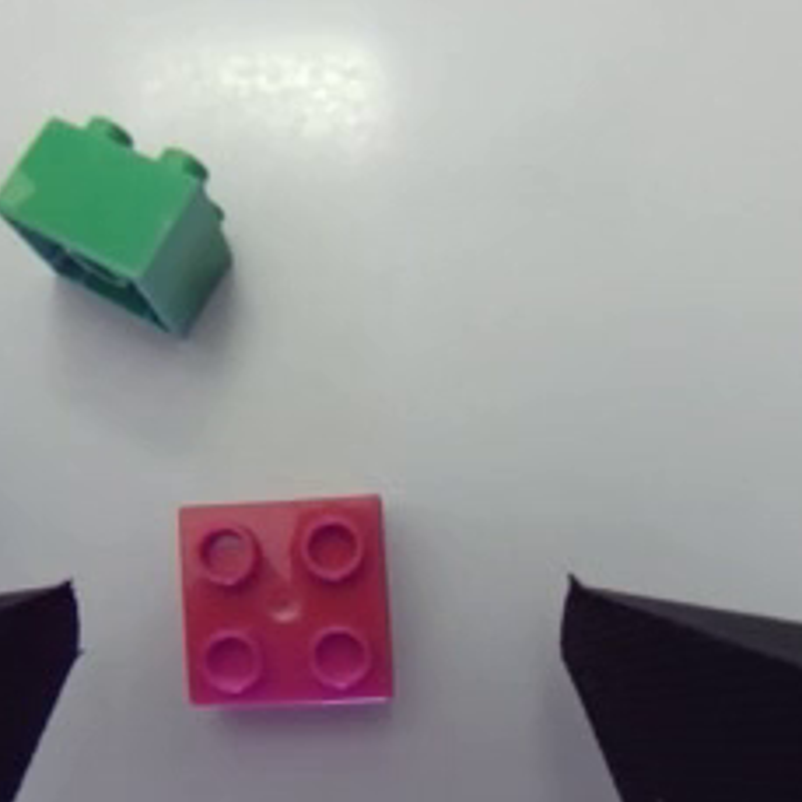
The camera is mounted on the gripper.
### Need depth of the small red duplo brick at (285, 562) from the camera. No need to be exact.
12 centimeters

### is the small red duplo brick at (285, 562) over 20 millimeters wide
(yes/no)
yes

